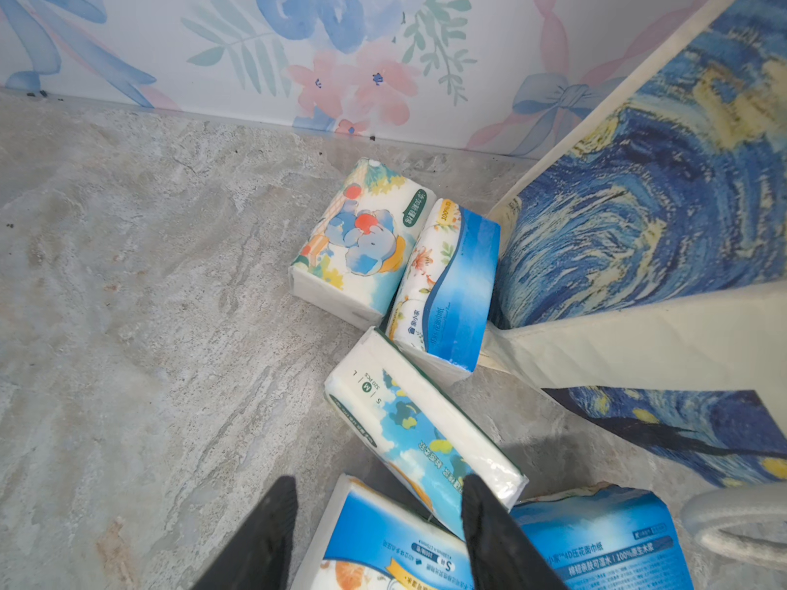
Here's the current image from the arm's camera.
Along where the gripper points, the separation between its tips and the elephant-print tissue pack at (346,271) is 0.200 meters.
